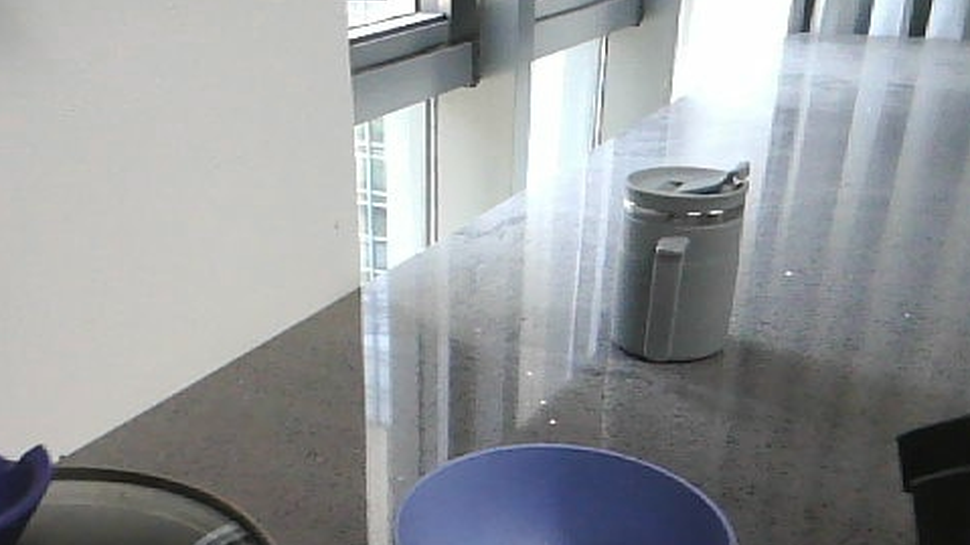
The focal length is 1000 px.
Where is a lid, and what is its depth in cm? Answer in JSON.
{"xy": [659, 189], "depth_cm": 70.7}
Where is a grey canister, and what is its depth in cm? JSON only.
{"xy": [681, 225], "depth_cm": 68.8}
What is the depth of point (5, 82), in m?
0.530
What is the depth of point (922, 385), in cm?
69.3
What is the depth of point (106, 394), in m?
0.647
